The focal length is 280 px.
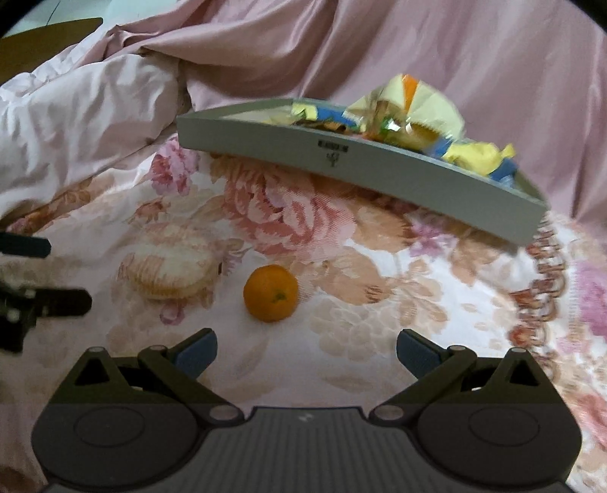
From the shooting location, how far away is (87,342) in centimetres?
14.5

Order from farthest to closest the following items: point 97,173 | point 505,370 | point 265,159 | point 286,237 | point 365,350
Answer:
point 97,173
point 286,237
point 265,159
point 365,350
point 505,370

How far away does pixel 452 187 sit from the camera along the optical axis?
16.8 cm

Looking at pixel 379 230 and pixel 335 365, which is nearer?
pixel 335 365

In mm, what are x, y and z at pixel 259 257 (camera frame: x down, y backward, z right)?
(-5, -231, -39)

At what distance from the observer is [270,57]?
35.7 cm

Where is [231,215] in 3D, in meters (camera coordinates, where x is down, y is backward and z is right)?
(-0.047, -0.273, -0.075)

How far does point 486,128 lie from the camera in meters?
0.389

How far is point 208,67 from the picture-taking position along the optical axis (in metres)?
0.356

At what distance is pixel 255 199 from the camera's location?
27.5 centimetres

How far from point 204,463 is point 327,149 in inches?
7.91

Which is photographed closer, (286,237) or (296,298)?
(296,298)

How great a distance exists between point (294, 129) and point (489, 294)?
0.208 meters

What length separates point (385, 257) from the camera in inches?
9.10

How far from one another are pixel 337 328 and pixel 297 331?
27mm

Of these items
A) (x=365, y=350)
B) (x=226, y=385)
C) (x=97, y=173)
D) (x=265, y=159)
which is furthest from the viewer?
(x=97, y=173)

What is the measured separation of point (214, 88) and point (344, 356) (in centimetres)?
44.9

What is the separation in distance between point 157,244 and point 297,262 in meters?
0.115

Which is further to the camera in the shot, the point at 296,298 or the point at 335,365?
the point at 296,298

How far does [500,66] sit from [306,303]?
503mm

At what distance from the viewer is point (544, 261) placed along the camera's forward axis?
0.558 ft

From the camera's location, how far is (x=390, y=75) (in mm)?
428

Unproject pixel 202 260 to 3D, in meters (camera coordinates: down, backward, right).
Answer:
(-0.002, -0.197, -0.076)
